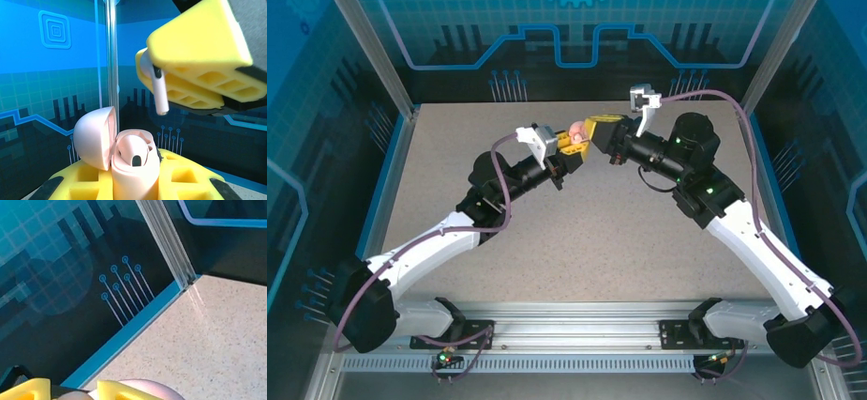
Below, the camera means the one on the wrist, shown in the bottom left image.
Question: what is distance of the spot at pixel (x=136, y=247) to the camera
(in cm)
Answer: Approx. 89.9 centimeters.

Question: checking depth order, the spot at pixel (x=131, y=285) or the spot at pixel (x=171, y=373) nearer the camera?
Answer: The spot at pixel (x=171, y=373).

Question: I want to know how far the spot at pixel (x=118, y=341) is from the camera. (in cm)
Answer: Approx. 88.6 centimeters.

